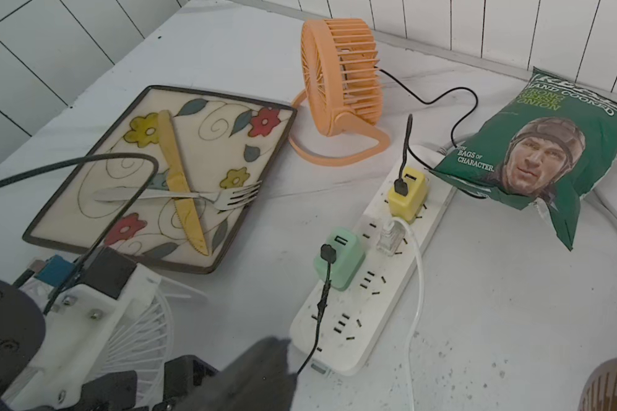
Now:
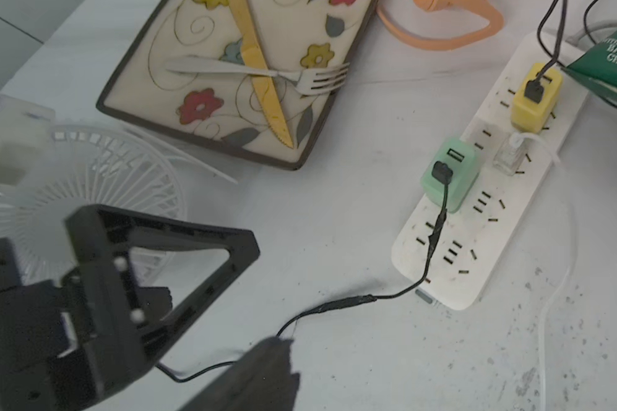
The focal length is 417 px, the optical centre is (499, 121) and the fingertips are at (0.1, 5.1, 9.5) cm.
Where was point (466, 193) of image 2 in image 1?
[353, 273]
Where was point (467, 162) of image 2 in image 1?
[350, 245]
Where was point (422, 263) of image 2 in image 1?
[313, 334]
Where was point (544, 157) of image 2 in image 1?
[415, 238]
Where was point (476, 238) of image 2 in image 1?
[361, 309]
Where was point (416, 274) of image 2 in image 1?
[310, 345]
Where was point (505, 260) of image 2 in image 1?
[388, 327]
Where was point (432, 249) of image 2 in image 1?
[320, 319]
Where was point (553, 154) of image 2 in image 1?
[423, 235]
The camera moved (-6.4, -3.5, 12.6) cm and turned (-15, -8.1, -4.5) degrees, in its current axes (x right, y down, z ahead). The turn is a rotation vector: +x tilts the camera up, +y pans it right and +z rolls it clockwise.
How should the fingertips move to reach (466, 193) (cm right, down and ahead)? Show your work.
Same point in image 1: (353, 273)
Lens distortion: small
Corrected for the turn = (353, 273) rotated by (15, 8.1, 4.5) degrees = (416, 146)
Parallax in x = 416 - 466 = -50 px
Pixels from centre = 416 - 499 = -83 px
Depth = (focal length * move right - pixels from centre * move ahead) / parallax = (417 * (-6.4) - (-83) * 12.6) / (-50) = (-2668.8 - (-1045.8)) / (-50) = -1623 / (-50) = 32.5 cm
Right of the camera: about -2.5 cm
Down from the camera: about 5.2 cm
From the fingertips = (right, down, depth) - fingertips = (-2.5, 5.2, 32.5) - (0.1, 5.1, 9.5) = (-2.6, 0.1, 23.0) cm
Between the fingers? no
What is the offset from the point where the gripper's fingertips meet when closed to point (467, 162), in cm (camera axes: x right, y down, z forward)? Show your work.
Same point in image 1: (350, 245)
Lens distortion: small
Corrected for the turn = (350, 245) rotated by (15, 8.1, 4.5) degrees = (414, 121)
Parallax in x = 414 - 467 = -53 px
Pixels from centre = 414 - 499 = -85 px
Depth = (focal length * move right - pixels from centre * move ahead) / parallax = (417 * (-6.4) - (-85) * 12.6) / (-53) = (-2668.8 - (-1071)) / (-53) = -1597.8 / (-53) = 30.1 cm
Right of the camera: about -2.3 cm
Down from the camera: about 2.8 cm
From the fingertips = (right, down, depth) - fingertips = (-2.3, 2.8, 30.1) - (0.1, 5.1, 9.5) = (-2.4, -2.3, 20.6) cm
Between the fingers? no
